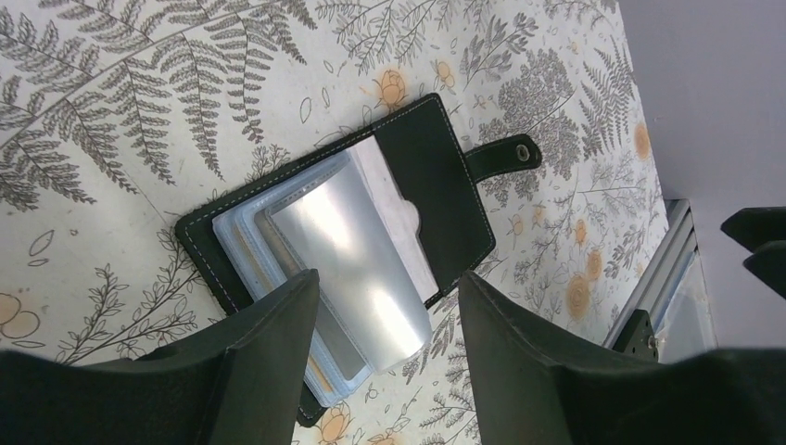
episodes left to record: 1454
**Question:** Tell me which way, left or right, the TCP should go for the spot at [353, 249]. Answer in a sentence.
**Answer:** Horizontally, the spot at [353, 249] is offset from the gripper to the left.

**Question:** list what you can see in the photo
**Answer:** An open black stitched case with a snap strap and clear plastic sleeves, a plant-print cloth under it, two dark gripper fingers, and some dark and metallic parts at the right edge.

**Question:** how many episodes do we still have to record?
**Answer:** There are 1454 episodes left to record.

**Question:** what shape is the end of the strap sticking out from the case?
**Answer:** Rounded

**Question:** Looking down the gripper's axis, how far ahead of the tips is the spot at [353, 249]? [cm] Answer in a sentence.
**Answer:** Along the tool axis, the spot at [353, 249] sits beyond the tool tip by 2.3 centimeters.

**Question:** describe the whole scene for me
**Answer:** A black case with pale stitching lies open on a light cloth printed with ferns, leaves and orange flowers, with shiny plastic sleeves inside it. Two dark gripper fingers reach in from the bottom, on either side of the case's lower part. At the right, past the edge of the cloth, there's a plain grey surface with some dark and metallic parts.

